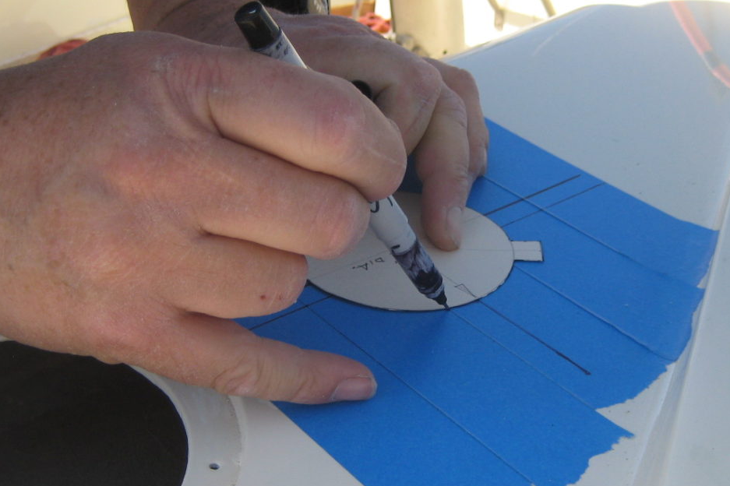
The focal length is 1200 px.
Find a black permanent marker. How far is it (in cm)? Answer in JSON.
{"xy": [379, 210], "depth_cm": 40.4}
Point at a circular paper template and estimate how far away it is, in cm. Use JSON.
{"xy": [395, 286], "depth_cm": 43.5}
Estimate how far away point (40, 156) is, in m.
0.35
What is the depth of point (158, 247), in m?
0.35
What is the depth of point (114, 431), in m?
0.38
